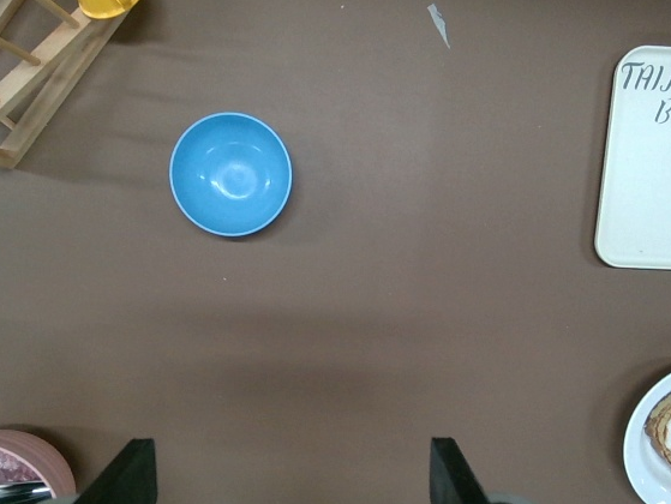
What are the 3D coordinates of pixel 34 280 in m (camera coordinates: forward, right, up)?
(0.564, -0.375, -0.035)

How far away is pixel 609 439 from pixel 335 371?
14.93 inches

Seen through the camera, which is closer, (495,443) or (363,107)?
(363,107)

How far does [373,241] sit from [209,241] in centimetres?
20.2

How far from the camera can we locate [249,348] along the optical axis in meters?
0.582

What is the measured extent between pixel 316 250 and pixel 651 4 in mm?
494

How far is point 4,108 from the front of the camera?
1.558 ft

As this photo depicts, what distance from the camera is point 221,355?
0.581m

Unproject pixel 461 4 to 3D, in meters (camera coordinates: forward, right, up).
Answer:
(0.561, 0.148, 0.292)

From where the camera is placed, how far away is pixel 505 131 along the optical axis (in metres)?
0.575

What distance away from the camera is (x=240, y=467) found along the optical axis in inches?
23.38

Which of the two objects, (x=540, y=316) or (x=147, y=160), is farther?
(x=540, y=316)

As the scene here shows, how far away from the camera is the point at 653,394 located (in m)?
0.583

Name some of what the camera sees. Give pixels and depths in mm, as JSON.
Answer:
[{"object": "white plate", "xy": [645, 462], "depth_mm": 603}]

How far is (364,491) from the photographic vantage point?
60.4 centimetres

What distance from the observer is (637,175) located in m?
0.586

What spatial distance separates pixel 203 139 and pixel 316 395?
0.342m
